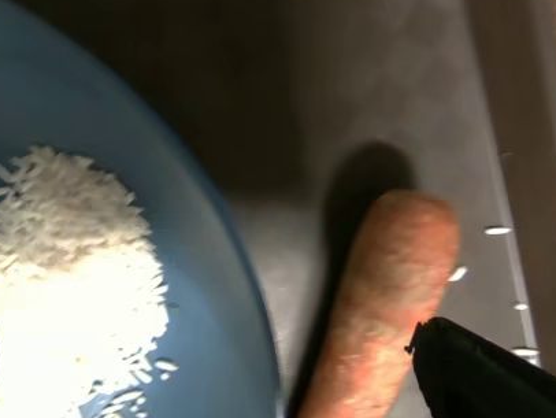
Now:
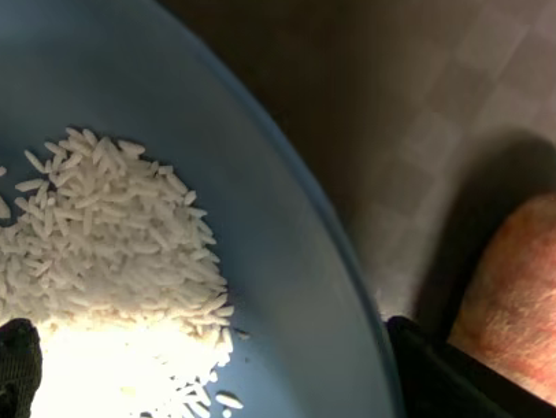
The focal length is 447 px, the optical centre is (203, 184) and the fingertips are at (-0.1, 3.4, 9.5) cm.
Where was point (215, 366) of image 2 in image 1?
[154, 337]
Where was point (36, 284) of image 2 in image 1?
[4, 274]
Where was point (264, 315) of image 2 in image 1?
[191, 291]
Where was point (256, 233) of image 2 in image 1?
[183, 227]
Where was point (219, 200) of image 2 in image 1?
[154, 203]
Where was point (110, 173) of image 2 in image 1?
[65, 180]
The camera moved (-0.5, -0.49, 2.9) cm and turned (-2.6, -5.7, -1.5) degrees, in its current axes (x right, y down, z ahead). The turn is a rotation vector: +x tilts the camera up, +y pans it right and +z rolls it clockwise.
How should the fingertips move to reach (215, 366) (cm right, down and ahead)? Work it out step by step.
Same point in image 1: (154, 337)
Lens distortion: small
Without the rotation = (154, 337) rotated by (2.6, 5.7, 1.5) degrees = (195, 313)
Disparity in y = 313 - 366 = -53 px
Pixels from centre = 313 - 184 = 129 px
Depth = (focal length · move down - pixels from centre · move ahead) / disparity = (447 · (-0.49) - 129 · 2.9) / (-53) = (-219.03 - 374.1) / (-53) = -593.13 / (-53) = 11.2 cm
Right of the camera = (x - centre x) · depth / focal length = (215 - 203) · 11.2 / 447 = 0.3 cm
Down from the camera = (y - centre y) · depth / focal length = (366 - 184) · 11.2 / 447 = 4.6 cm
Offset = (right, down, depth) - fingertips = (0.3, 4.6, 11.2) - (-0.1, 3.4, 9.5) = (0.4, 1.2, 1.7) cm
Is that point where the fingertips would close? no
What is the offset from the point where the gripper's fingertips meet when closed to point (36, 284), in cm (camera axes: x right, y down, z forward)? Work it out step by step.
Same point in image 1: (4, 274)
Lens distortion: small
Without the rotation = (4, 274) rotated by (2.6, 5.7, 1.5) degrees = (55, 246)
Disparity in y = 246 - 284 = -38 px
Pixels from centre = 246 - 184 = 62 px
Depth = (focal length · move down - pixels from centre · move ahead) / disparity = (447 · (-0.49) - 62 · 2.9) / (-38) = (-219.03 - 179.8) / (-38) = -398.83 / (-38) = 10.5 cm
Right of the camera = (x - centre x) · depth / focal length = (36 - 203) · 10.5 / 447 = -3.9 cm
Down from the camera = (y - centre y) · depth / focal length = (284 - 184) · 10.5 / 447 = 2.3 cm
Offset = (right, down, depth) - fingertips = (-3.9, 2.3, 10.5) - (-0.1, 3.4, 9.5) = (-3.8, -1.1, 1.0) cm
Is that point where the fingertips would close? maybe
